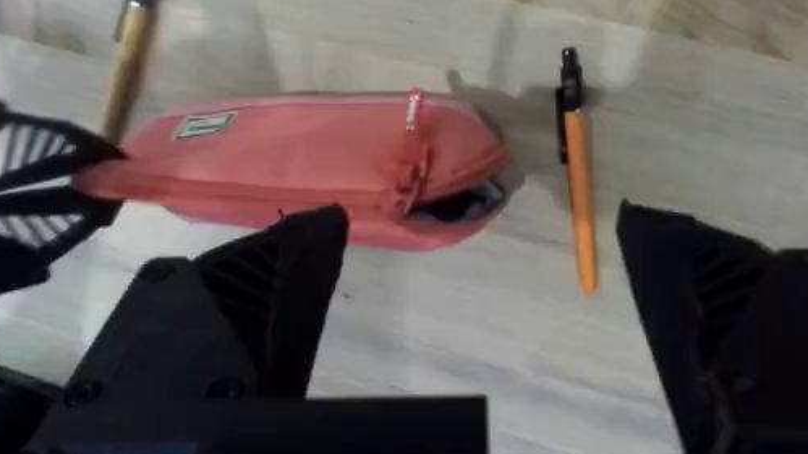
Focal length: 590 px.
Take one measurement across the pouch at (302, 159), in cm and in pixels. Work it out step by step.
Physical span ≈ 22.5 cm
Opposite edges: (127, 144), (518, 179)
Span in pixels = √((518 - 127)² + (179 - 144)²) = 393 px
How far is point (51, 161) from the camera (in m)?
0.291
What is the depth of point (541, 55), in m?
0.324
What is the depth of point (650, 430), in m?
0.385
